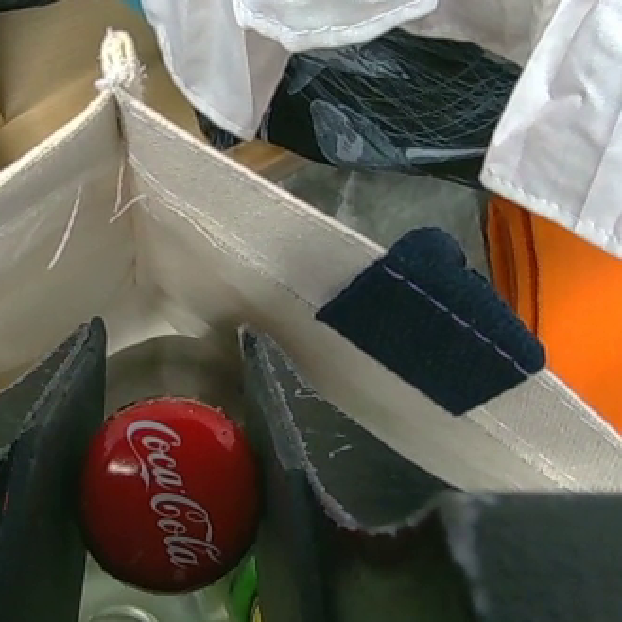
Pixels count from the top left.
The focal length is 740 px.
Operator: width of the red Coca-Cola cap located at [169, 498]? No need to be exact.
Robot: roughly 26mm
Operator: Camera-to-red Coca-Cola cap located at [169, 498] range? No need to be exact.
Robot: roughly 105mm
